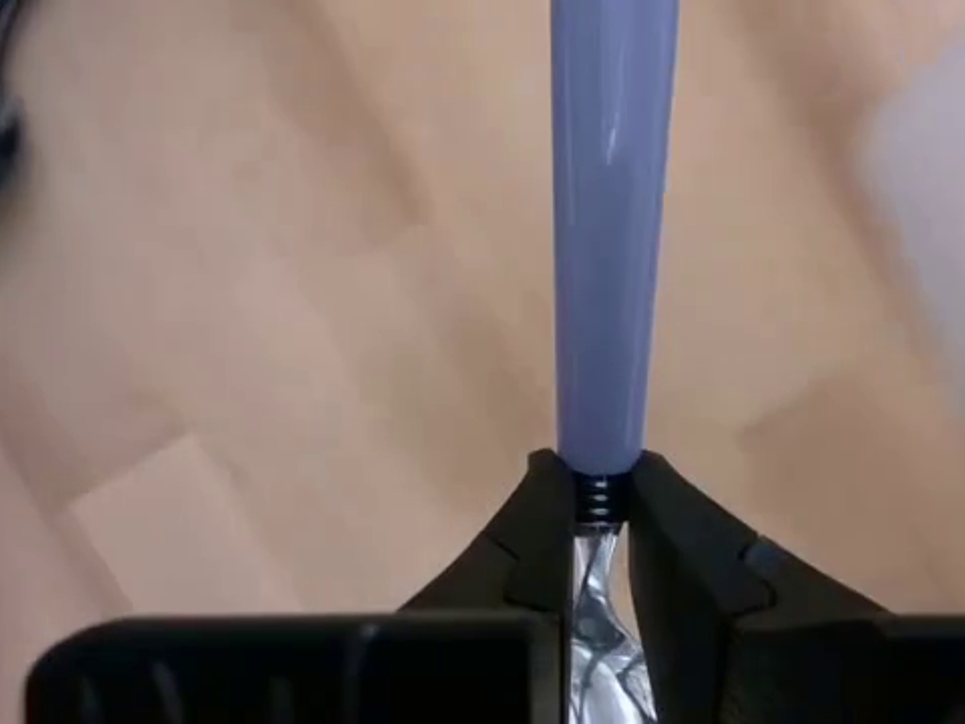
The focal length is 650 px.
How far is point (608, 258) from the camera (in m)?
0.08
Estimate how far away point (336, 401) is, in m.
0.19
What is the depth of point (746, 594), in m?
0.06
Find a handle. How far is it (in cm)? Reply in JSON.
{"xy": [612, 33], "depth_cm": 6.9}
